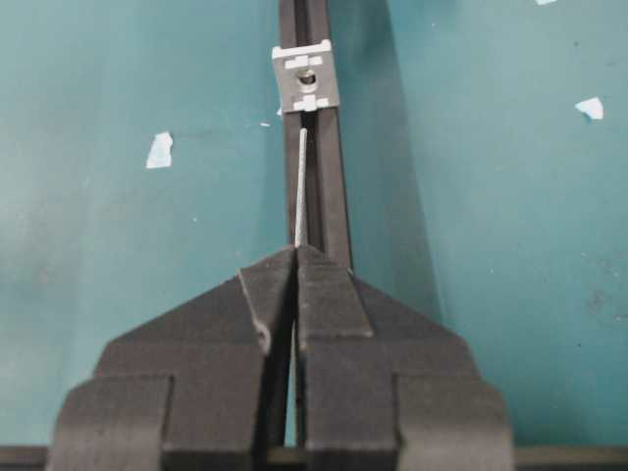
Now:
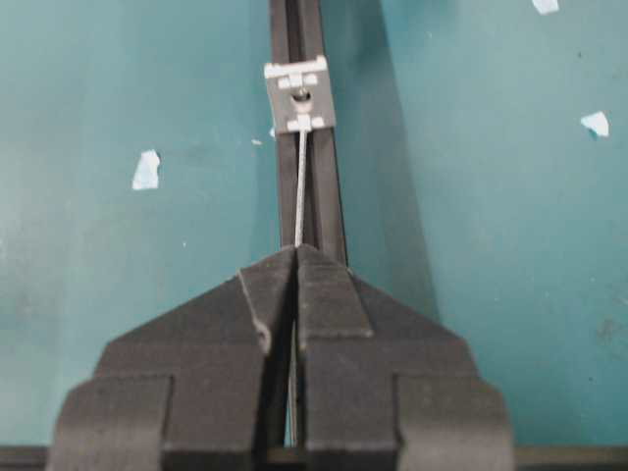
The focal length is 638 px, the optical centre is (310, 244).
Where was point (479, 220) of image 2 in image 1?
[476, 199]
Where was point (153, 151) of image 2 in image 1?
[167, 133]
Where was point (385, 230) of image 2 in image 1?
[386, 208]
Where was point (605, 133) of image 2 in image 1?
[600, 118]
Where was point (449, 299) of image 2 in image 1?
[447, 273]
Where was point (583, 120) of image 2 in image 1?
[577, 105]
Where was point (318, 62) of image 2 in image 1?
[323, 45]
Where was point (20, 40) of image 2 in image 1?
[39, 28]
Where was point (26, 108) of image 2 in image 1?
[45, 92]
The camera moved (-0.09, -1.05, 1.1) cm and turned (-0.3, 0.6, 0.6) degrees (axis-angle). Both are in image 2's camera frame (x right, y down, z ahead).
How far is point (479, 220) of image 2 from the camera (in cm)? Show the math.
In image 1: (476, 199)
Lens distortion: small
Without the rotation = (476, 199) rotated by (0.3, -0.6, -0.6) degrees = (468, 194)
Parallax in y = 194 − 220 = -26 px
Pixels from centre = 194 − 244 = -50 px
Depth = (focal length × move down − pixels from centre × move ahead) / parallax = (638 × (-1.05) − (-50) × 1.1) / (-26) = (-669.9 − (-55)) / (-26) = -614.9 / (-26) = 23.6 cm
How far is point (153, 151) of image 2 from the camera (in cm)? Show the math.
In image 1: (167, 133)
Lens distortion: small
Without the rotation = (167, 133) rotated by (0.3, -0.6, -0.6) degrees = (159, 131)
Parallax in y = 131 − 151 = -20 px
Pixels from centre = 131 − 244 = -113 px
Depth = (focal length × move down − pixels from centre × move ahead) / parallax = (638 × (-1.05) − (-113) × 1.1) / (-20) = (-669.9 − (-124.3)) / (-20) = -545.6 / (-20) = 27.3 cm
